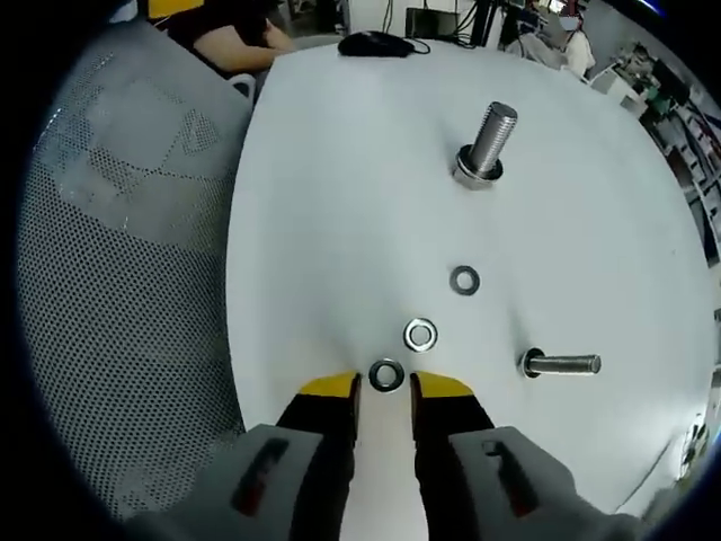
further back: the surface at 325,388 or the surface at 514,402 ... the surface at 514,402
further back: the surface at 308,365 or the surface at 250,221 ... the surface at 250,221
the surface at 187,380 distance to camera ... 121mm
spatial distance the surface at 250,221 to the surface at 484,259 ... 166mm
